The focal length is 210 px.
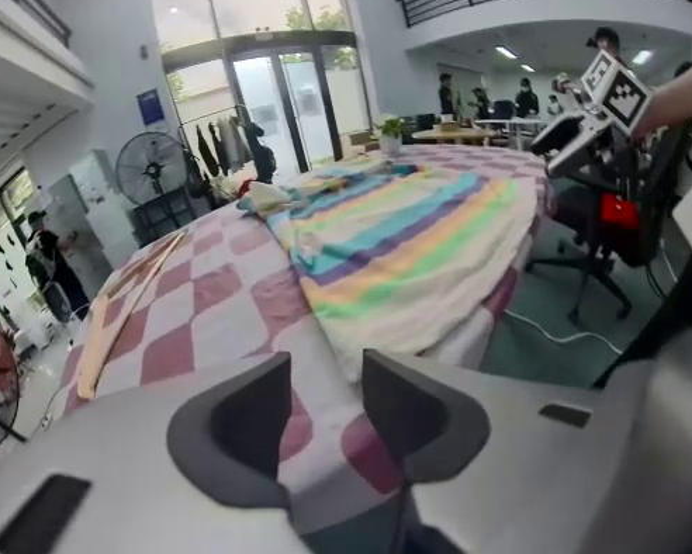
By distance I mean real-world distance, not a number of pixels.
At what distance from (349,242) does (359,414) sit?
0.182 meters

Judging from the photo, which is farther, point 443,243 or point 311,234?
point 311,234

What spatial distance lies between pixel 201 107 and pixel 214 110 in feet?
0.649

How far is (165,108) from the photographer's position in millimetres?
1672

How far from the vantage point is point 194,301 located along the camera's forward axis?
21.9cm

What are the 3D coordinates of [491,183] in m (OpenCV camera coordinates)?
(0.264, -0.159, 0.321)

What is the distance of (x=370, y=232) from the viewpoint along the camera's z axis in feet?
0.854

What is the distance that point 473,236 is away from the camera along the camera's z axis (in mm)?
214

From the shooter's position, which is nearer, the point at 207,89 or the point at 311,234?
the point at 311,234

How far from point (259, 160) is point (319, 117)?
153.3 centimetres

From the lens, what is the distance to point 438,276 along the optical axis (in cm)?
17.9

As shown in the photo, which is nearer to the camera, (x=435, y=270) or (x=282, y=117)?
(x=435, y=270)

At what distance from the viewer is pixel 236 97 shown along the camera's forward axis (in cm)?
230.6

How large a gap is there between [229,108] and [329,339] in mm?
3608

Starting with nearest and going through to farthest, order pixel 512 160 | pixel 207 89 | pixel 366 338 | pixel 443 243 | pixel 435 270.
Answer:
pixel 366 338
pixel 435 270
pixel 443 243
pixel 512 160
pixel 207 89

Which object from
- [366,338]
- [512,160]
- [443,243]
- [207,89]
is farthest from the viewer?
[207,89]

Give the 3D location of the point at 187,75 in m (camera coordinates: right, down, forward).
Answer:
(-2.232, -2.857, 1.730)

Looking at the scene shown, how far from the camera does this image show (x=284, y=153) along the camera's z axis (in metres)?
3.218

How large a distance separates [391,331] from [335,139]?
4.362 metres

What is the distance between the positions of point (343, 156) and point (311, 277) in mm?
4302

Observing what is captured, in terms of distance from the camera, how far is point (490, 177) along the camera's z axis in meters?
0.350

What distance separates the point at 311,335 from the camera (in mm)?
163

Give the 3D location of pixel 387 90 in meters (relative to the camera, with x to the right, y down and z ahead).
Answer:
(0.948, -3.773, 3.380)
